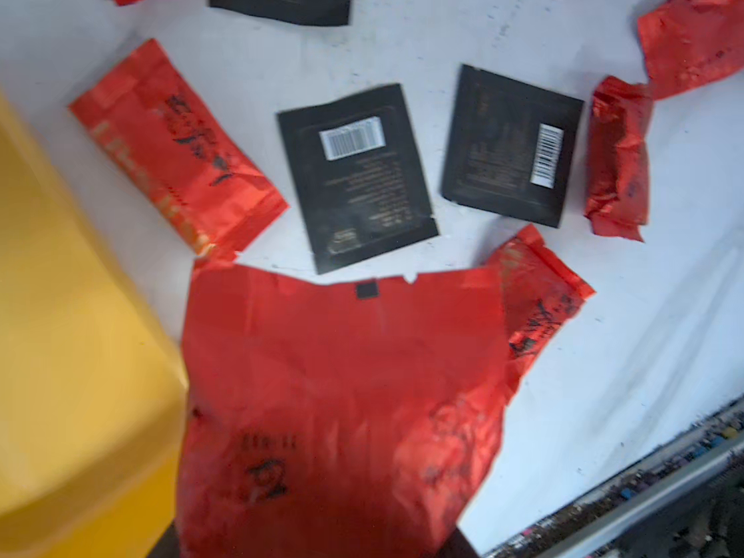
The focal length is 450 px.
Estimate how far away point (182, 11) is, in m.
0.240
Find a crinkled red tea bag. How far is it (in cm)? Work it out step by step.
Pixel: (144, 114)
Edge pixels: (141, 189), (219, 126)
Apparent size = sqrt((219 - 141)**2 + (189 - 126)**2) = 100 px
Real size ~ 5.0 cm
Depth = focal length * real size / apparent size = 450 * 5.0 / 100 = 22.5 cm
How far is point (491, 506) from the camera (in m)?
0.300
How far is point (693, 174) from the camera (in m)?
0.322
